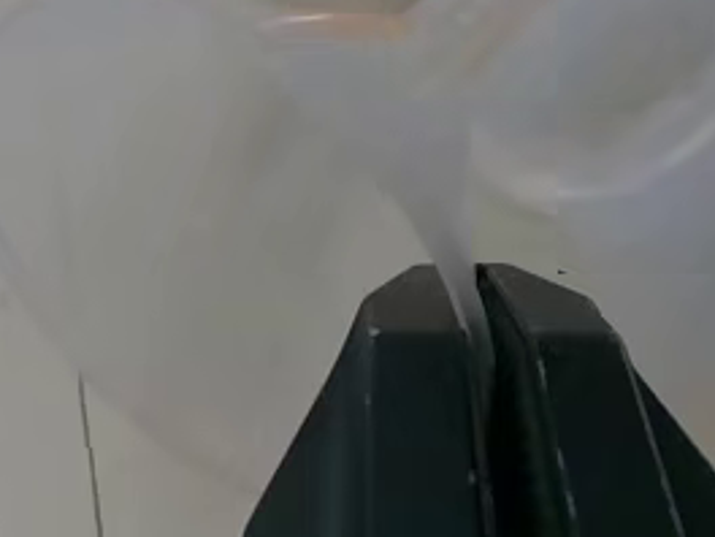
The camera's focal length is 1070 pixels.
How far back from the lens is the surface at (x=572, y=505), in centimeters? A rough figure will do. Roughly 6 cm
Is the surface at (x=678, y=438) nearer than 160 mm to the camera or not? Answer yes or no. Yes
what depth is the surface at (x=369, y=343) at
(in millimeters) Roughly 76 mm
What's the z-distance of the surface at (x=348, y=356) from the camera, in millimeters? Roughly 79 mm
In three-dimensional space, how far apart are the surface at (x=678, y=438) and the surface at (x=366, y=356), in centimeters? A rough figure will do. Roughly 2 cm
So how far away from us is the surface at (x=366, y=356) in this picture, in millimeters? Roughly 75 mm
